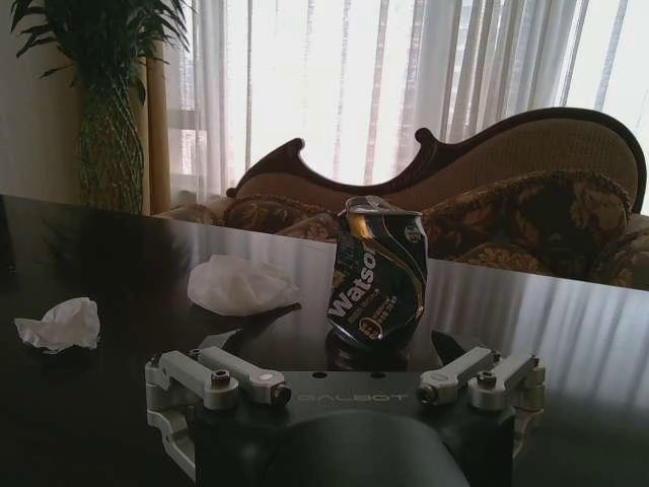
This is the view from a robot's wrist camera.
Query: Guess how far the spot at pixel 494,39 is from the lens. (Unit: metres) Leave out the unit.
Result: 1.96
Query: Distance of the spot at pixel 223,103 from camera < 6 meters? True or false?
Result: True.
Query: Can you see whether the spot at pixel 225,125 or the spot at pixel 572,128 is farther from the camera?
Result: spot at pixel 225,125
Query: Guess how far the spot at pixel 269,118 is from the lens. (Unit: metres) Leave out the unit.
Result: 2.38
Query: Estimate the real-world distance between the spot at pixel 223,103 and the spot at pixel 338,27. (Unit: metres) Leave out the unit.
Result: 0.82
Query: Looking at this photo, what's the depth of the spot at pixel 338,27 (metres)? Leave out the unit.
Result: 2.14
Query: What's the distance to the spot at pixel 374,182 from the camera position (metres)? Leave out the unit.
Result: 2.27
